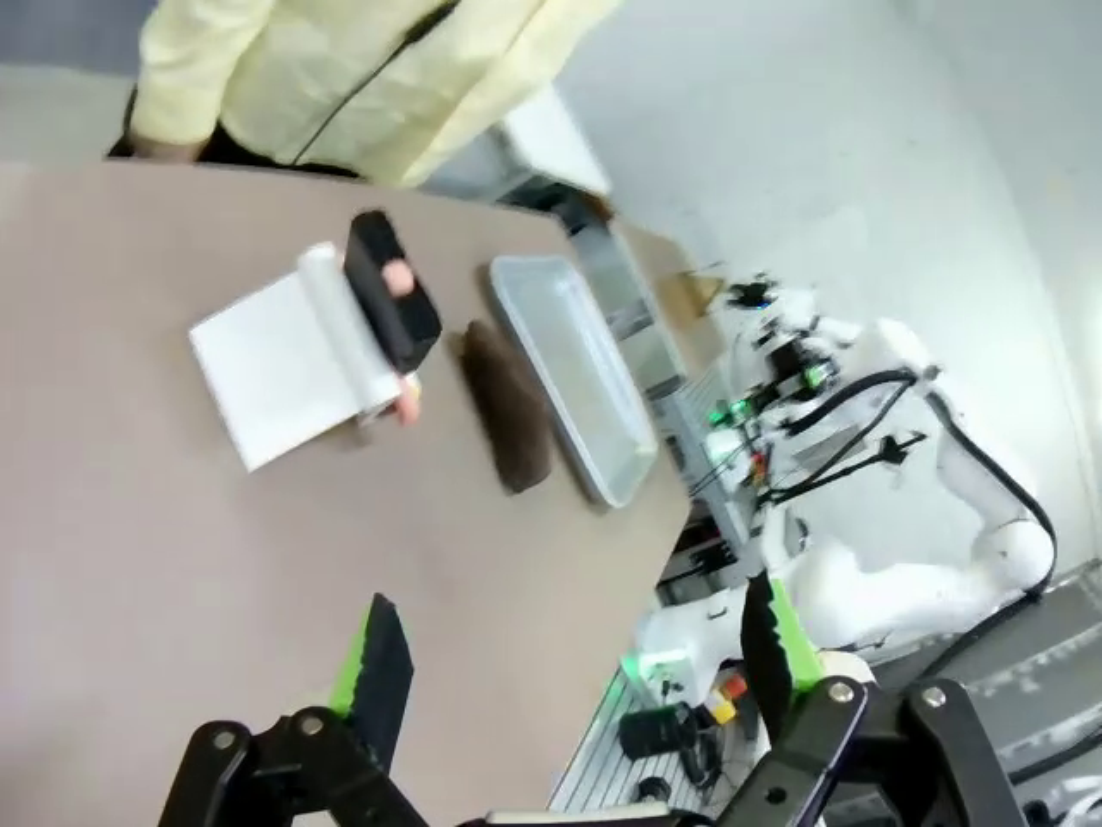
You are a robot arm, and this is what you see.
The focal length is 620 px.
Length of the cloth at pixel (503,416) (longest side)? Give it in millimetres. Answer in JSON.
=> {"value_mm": 181}
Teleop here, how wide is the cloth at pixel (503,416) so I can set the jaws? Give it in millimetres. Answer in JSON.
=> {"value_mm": 64}
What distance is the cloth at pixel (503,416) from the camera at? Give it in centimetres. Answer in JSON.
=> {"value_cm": 62.3}
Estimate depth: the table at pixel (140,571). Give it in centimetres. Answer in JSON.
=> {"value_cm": 27.5}
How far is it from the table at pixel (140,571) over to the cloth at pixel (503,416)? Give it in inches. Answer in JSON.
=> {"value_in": 15.7}
